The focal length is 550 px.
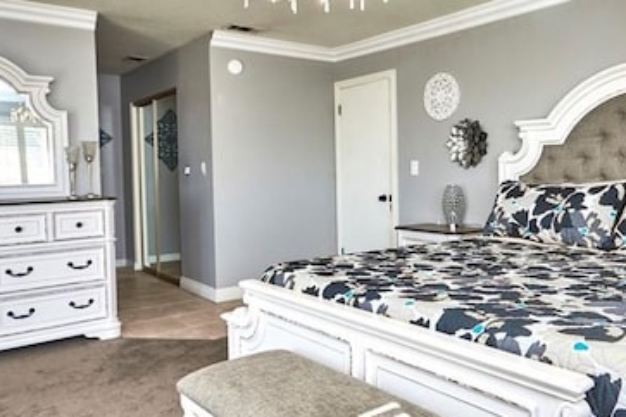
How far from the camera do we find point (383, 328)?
5.87ft

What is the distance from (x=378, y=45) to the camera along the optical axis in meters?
4.79

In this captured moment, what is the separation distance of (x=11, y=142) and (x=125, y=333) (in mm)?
1546

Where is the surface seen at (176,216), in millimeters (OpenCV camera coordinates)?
(-1553, 74, 6435)

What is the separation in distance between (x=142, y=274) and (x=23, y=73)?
3018mm

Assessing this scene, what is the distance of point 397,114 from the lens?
15.3ft

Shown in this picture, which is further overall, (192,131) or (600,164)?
(192,131)

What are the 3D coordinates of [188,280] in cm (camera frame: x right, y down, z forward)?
(-117, 67, 536)

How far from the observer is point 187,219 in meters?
5.33

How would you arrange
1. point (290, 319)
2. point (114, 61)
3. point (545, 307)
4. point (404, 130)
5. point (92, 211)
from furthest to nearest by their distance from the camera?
point (114, 61) > point (404, 130) > point (92, 211) > point (290, 319) > point (545, 307)

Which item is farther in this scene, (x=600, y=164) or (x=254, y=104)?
(x=254, y=104)

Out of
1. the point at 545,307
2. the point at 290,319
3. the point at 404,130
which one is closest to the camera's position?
the point at 545,307

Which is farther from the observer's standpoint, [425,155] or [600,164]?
[425,155]

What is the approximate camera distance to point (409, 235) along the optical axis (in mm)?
4030

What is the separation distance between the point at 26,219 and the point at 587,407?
3404mm

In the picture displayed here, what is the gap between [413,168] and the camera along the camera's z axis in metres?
4.58

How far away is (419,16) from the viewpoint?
4107mm

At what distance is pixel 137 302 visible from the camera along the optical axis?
498 cm

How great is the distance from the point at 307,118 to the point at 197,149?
108cm

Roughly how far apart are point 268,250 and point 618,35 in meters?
3.30

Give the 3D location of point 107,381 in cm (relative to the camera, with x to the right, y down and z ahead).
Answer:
(-111, 94, 313)

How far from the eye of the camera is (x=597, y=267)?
7.46ft

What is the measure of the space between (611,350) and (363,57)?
4129mm
